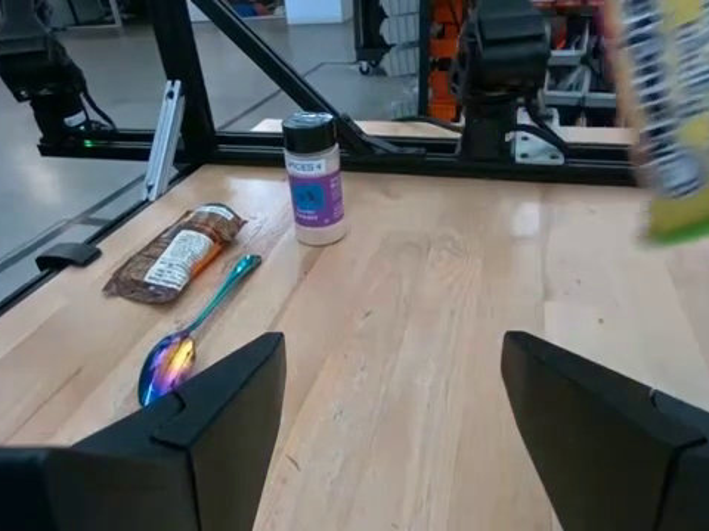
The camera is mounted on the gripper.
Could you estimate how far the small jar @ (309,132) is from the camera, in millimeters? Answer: 385
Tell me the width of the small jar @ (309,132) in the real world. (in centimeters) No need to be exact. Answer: 4
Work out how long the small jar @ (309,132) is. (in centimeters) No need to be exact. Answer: 12
